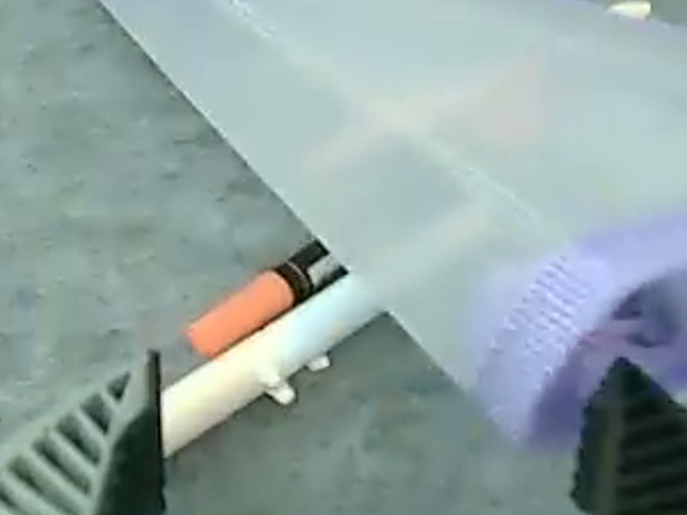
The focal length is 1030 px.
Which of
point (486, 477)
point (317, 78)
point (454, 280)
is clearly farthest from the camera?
point (486, 477)

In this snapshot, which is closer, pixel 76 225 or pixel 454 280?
pixel 454 280

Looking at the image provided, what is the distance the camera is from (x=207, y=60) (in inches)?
8.10

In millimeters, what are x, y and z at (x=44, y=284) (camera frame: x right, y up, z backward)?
(-61, -6, -208)

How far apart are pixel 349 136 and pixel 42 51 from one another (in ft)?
0.37

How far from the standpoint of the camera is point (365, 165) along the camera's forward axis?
0.534 feet

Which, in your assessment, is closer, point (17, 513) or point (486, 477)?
point (17, 513)

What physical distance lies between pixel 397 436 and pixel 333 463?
16 mm

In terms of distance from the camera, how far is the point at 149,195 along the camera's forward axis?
0.23 meters

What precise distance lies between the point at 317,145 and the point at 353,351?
0.208 ft

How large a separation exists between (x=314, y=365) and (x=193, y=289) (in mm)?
30

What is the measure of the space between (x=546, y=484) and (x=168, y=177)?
10.3cm

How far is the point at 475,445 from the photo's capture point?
218mm

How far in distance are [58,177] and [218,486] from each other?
0.08 m

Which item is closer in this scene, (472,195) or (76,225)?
(472,195)

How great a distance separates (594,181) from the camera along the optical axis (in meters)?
0.14

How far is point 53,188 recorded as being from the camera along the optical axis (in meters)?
0.22

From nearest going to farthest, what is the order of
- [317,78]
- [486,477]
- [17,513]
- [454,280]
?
[17,513] < [454,280] < [317,78] < [486,477]

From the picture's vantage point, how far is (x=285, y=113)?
18.3 cm

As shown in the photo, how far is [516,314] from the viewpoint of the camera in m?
0.13

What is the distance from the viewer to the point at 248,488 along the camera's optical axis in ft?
0.66

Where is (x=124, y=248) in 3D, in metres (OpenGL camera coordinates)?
(-0.047, 0.002, -0.217)

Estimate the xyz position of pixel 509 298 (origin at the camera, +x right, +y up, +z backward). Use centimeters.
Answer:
(2.1, -0.5, -13.2)
